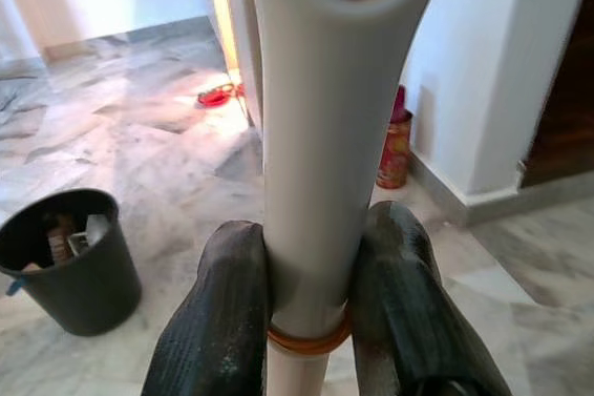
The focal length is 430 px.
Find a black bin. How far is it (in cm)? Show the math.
Pixel: (89, 292)
Edges: (26, 208), (135, 305)
Apparent size = √((135 - 26)² + (305 - 208)²) = 146 px
True size ≈ 32.9 cm
Depth = focal length × true size / apparent size = 430 × 32.9 / 146 = 96.9 cm
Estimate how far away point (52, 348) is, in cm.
97.0
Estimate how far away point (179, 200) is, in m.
1.35
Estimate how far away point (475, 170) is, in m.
0.99
